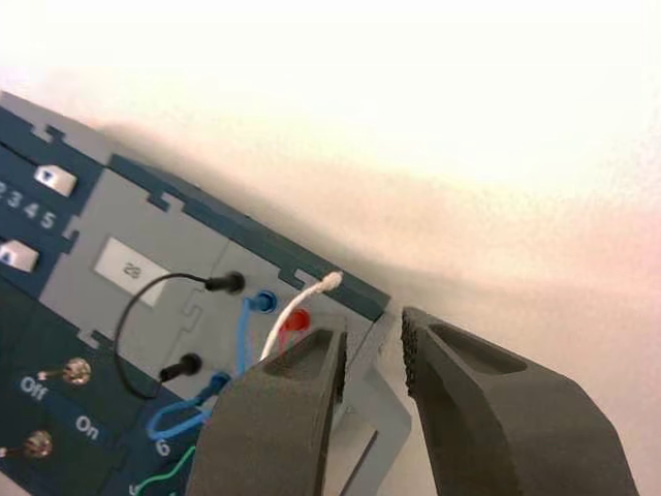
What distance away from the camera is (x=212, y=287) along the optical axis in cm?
23.8

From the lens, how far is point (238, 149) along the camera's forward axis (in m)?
0.367

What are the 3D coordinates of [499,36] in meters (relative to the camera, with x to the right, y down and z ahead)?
(0.131, -0.164, 0.333)

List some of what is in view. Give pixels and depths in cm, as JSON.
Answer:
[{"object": "dark green panel", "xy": [70, 335], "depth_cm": 29.0}, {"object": "flat dark blue panel", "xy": [8, 171], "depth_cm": 30.4}, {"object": "white rectangular label", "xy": [130, 271], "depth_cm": 28.3}]

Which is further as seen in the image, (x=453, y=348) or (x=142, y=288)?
(x=142, y=288)

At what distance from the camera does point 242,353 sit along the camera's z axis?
0.263m

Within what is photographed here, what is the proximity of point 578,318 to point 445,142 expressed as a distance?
16.4 centimetres

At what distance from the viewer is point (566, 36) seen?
1.061 feet

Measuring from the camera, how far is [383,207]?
13.41 inches

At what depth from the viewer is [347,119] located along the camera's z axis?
351mm

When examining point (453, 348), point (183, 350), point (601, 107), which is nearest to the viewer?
point (453, 348)

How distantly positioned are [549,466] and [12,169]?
1.158ft

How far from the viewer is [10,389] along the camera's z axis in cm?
29.7

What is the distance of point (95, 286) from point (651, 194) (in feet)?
1.280

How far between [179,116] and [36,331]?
0.198 m

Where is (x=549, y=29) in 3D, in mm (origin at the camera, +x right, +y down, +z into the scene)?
(168, -168, 326)

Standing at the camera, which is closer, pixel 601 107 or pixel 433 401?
pixel 433 401

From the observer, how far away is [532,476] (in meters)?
0.068
